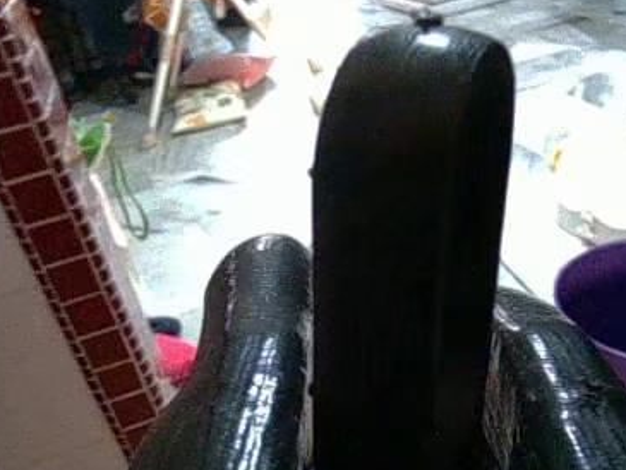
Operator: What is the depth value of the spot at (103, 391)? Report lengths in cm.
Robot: about 83.9 centimetres
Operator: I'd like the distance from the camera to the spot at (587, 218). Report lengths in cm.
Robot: about 144.1 centimetres
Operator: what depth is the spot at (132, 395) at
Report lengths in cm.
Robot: about 85.3 centimetres
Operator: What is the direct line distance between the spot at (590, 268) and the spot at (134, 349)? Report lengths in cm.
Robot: about 60.3 centimetres
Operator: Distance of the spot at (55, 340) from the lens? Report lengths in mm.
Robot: about 790 millimetres
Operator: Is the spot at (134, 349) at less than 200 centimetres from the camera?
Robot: yes
